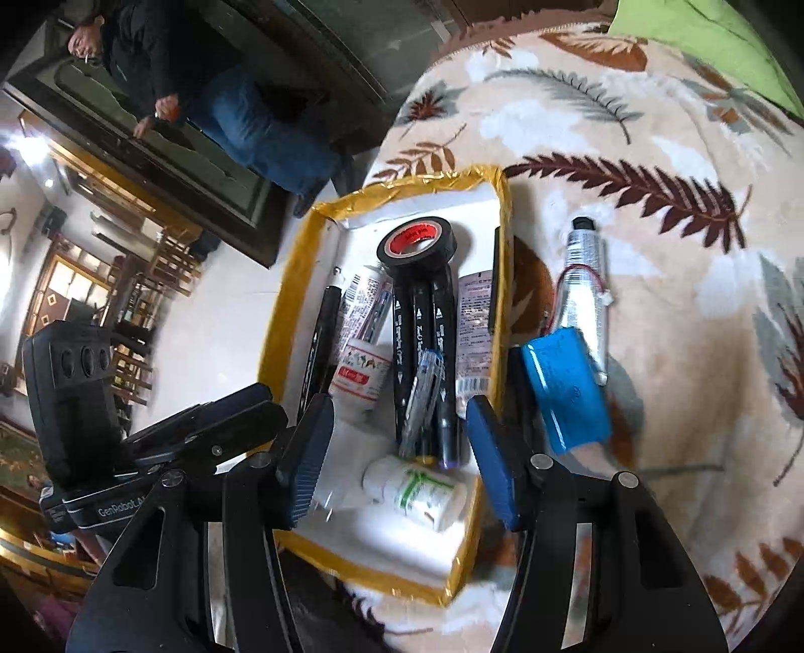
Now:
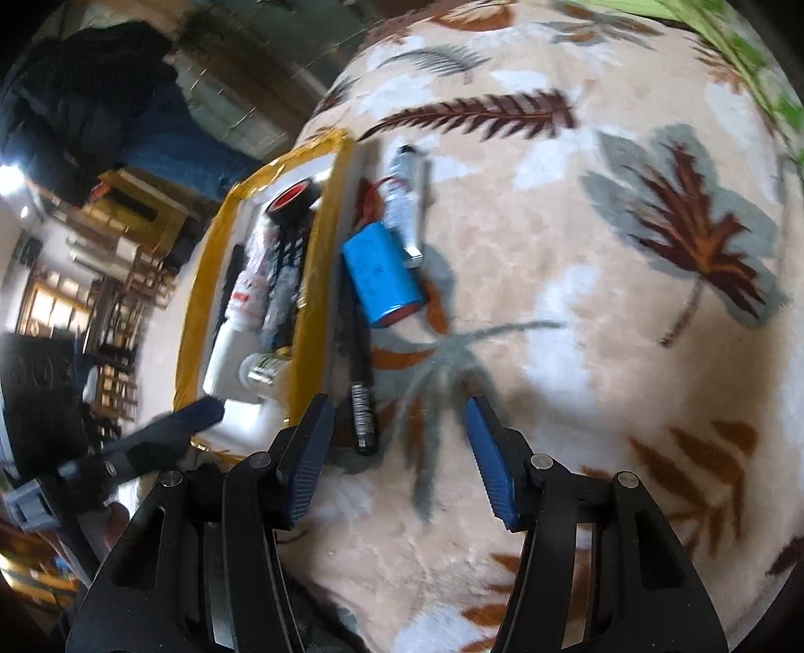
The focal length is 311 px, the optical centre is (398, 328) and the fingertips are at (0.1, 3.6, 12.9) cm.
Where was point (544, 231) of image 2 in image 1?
[724, 371]
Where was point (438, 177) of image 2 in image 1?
[616, 267]
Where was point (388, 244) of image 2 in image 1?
[585, 360]
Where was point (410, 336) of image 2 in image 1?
[590, 463]
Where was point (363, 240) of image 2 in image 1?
[557, 348]
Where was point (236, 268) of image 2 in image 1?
[331, 318]
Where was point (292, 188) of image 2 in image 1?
[412, 225]
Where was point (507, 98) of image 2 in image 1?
[679, 182]
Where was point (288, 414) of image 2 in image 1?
[457, 557]
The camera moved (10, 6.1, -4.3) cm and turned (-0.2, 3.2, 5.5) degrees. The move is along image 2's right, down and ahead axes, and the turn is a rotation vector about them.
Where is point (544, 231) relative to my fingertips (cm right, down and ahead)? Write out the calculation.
Same point in image 1: (724, 371)
Lens distortion: too large to triangulate
Depth ≈ 15.4 cm
Right of the camera ≈ 8.2 cm
Down from the camera ≈ -5.5 cm
From the fingertips = (right, down, depth) - fingertips = (8.2, -5.5, 15.4) - (0.1, 3.6, 12.9) = (8.1, -9.1, 2.5) cm
Between the fingers? no
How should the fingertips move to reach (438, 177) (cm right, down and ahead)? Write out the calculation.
Same point in image 1: (616, 267)
Lens distortion: too large to triangulate
Depth ≈ 21.3 cm
Right of the camera ≈ 3.0 cm
Down from the camera ≈ -11.5 cm
From the fingertips = (right, down, depth) - fingertips = (3.0, -11.5, 21.3) - (0.1, 3.6, 12.9) = (2.9, -15.1, 8.4) cm
Between the fingers? no
